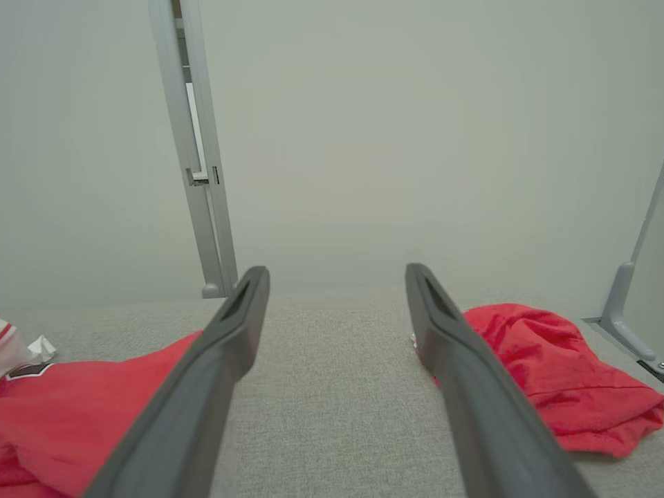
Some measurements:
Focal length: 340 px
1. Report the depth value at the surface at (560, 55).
roughly 25.3in
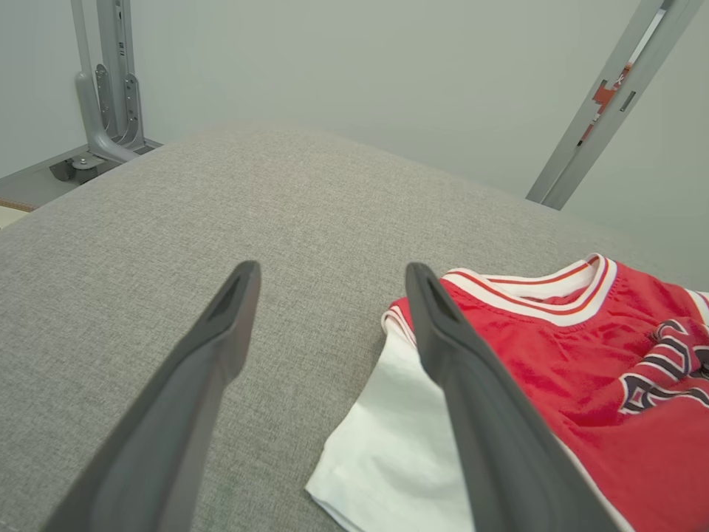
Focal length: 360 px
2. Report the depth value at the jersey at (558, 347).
roughly 9.9in
